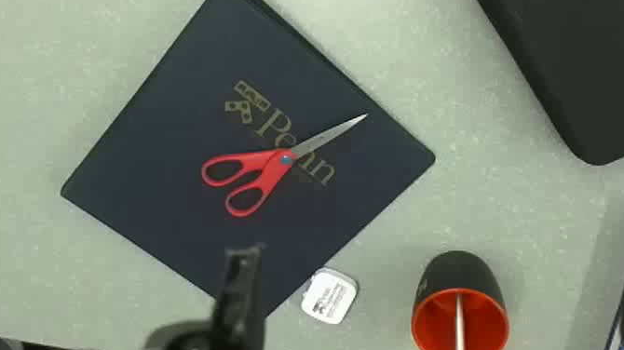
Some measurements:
Input: What's the minimum gripper opening that fits around the dark binder near [239, 88]? [inches]
Output: 10 inches
Input: How far off is the pen near [459, 344] from the dark binder near [239, 88]? [inches]
Output: 13 inches
Input: the small white box near [329, 296], width
[inches]
Output: 2 inches
